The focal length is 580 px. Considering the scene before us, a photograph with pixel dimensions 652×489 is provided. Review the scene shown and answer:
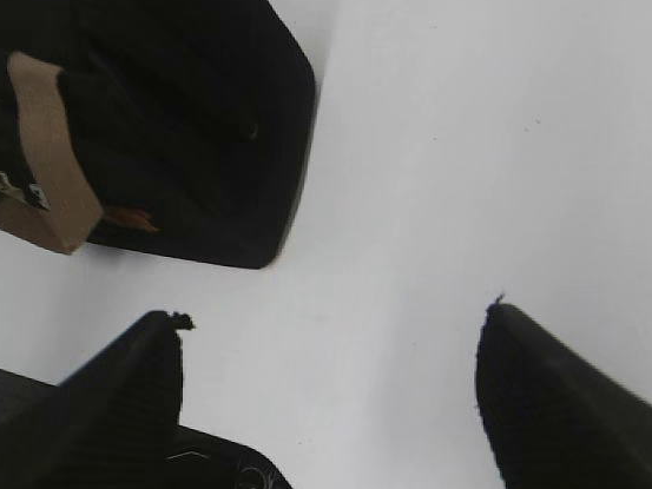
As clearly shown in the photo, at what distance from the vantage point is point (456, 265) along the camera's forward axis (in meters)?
0.375

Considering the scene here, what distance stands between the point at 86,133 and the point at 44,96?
2.5cm

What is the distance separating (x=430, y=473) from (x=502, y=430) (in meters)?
0.261

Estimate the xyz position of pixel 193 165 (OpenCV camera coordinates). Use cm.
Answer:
(-7.2, -4.3, 31.8)

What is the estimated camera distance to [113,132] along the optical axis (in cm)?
28.7

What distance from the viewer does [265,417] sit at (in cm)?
37.3

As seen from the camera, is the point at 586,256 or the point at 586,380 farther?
the point at 586,256

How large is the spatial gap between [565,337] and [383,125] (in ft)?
0.611

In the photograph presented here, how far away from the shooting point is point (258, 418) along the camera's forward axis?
0.374 metres

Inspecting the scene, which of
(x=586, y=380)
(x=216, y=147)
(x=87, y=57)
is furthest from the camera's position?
(x=216, y=147)

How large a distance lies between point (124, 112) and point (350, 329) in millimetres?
191

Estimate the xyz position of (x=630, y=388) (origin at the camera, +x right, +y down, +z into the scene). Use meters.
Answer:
(0.177, 0.083, 0.337)

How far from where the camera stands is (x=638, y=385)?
336 mm

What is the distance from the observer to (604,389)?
0.086m

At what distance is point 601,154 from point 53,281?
1.285 ft

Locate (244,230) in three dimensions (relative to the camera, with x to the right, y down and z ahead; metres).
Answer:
(-0.052, -0.009, 0.373)

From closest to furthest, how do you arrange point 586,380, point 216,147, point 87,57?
point 586,380, point 87,57, point 216,147

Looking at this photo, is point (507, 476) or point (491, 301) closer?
point (507, 476)

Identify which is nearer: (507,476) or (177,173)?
(507,476)

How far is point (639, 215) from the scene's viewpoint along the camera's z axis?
0.362 m

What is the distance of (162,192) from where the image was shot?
0.322 meters

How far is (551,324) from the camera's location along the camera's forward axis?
1.162 ft
